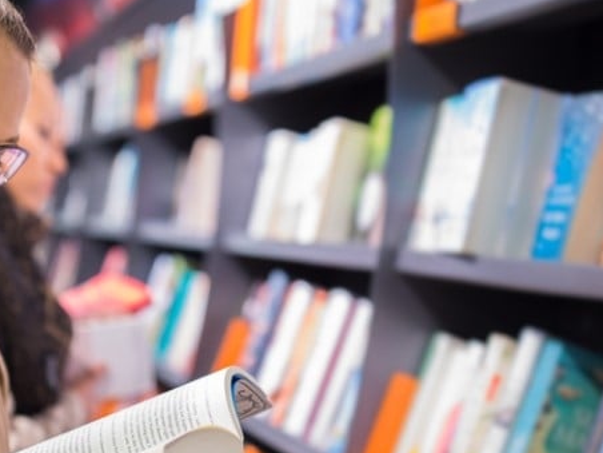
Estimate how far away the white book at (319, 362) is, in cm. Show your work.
Edges: (343, 289), (285, 432)
True size ≈ 31.9 cm
Size in pixels = √((343 − 285)² + (432 − 289)²) = 154 px
Focal length ≈ 1120 px
Depth = focal length × true size / size in pixels = 1120 × 31.9 / 154 = 232.0 cm
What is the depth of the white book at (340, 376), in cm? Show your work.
Edges: (370, 300), (320, 448)
True size ≈ 30.9 cm
Size in pixels = √((370 − 320)² + (448 − 300)²) = 156 px
Depth = focal length × true size / size in pixels = 1120 × 30.9 / 156 = 221.8 cm
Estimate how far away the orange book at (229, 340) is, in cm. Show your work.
Edges: (240, 316), (223, 368)
True size ≈ 13.8 cm
Size in pixels = √((240 − 223)² + (368 − 316)²) = 55 px
Depth = focal length × true size / size in pixels = 1120 × 13.8 / 55 = 281.0 cm
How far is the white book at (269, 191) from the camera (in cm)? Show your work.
Edges: (284, 129), (259, 239)
True size ≈ 27.4 cm
Size in pixels = √((284 − 259)² + (239 − 129)²) = 113 px
Depth = focal length × true size / size in pixels = 1120 × 27.4 / 113 = 271.6 cm
